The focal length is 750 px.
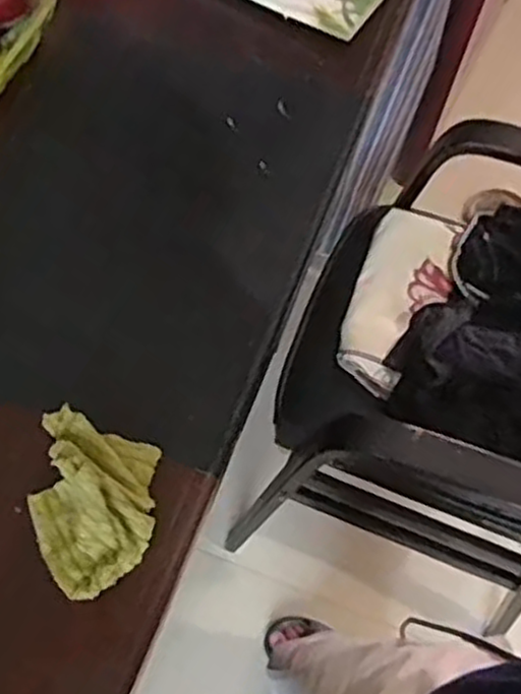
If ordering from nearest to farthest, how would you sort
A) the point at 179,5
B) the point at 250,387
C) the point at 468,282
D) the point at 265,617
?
the point at 250,387 → the point at 179,5 → the point at 468,282 → the point at 265,617

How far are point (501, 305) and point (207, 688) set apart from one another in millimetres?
785

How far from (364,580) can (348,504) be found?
1.106 ft

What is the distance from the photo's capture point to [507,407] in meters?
0.980

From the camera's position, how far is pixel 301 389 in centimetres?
107.1

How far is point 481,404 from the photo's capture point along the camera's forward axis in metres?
0.981

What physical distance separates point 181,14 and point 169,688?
3.336 ft

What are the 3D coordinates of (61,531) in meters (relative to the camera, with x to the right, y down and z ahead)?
(-0.166, 0.156, 0.601)

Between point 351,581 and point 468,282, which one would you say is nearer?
point 468,282

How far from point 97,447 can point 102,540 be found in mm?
82

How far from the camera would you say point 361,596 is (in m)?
1.321

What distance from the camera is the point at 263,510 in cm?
108.4

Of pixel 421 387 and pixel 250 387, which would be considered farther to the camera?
pixel 421 387

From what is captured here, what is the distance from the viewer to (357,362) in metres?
1.068

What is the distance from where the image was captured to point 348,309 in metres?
1.114

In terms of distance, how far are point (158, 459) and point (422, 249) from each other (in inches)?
26.00

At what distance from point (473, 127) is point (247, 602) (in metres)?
0.843

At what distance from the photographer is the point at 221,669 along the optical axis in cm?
125.4

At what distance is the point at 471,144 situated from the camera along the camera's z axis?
1.141 metres

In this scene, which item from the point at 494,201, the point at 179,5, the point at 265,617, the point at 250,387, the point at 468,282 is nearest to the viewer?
the point at 250,387

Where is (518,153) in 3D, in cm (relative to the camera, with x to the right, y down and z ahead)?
(35.3, -25.6, 112.1)

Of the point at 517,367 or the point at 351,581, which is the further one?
the point at 351,581

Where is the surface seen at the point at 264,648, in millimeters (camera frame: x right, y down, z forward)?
(7, 536, 1267)
